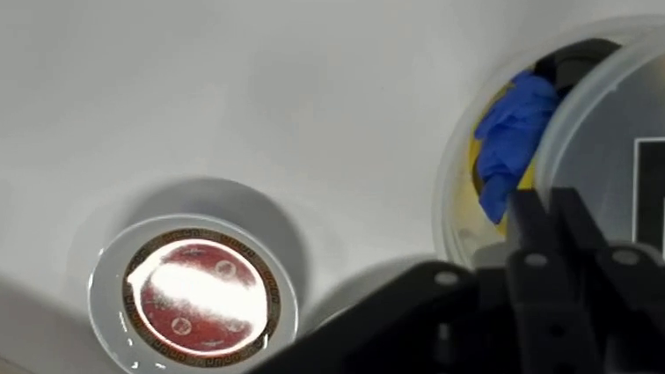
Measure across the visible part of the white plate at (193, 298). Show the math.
Actual span ≈ 8.3 cm
Edge pixels: (106, 351), (266, 248)
Span in the image = √((266 - 106)² + (351 - 248)²) = 190 px
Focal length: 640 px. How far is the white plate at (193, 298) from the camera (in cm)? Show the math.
Depth = focal length × actual span / span in the image = 640 × 8.3 / 190 = 28.0 cm
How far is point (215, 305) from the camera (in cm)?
27.9
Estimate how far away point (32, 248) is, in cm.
27.5
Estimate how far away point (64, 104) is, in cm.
25.8
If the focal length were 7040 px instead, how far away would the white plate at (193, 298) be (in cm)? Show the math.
Depth = focal length × actual span / span in the image = 7040 × 8.3 / 190 = 307.5 cm
